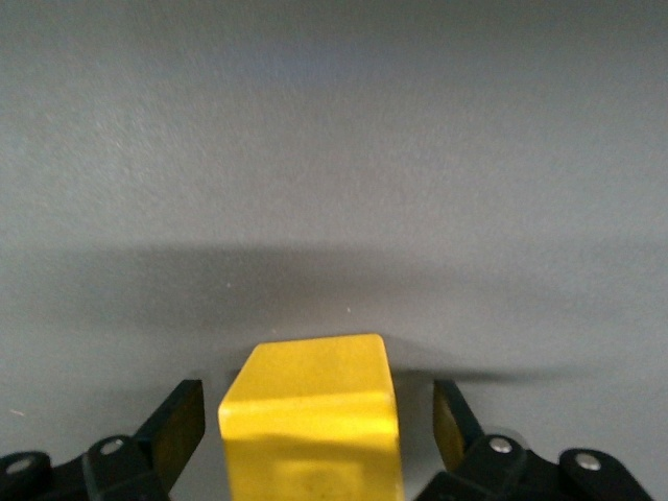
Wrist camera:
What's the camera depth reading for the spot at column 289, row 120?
150 millimetres
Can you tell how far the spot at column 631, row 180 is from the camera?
150 millimetres
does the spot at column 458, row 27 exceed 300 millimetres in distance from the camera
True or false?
False
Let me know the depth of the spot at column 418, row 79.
148 millimetres
